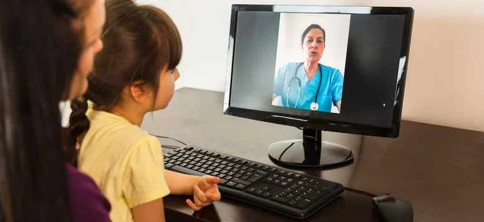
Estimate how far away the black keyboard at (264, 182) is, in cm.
100.6
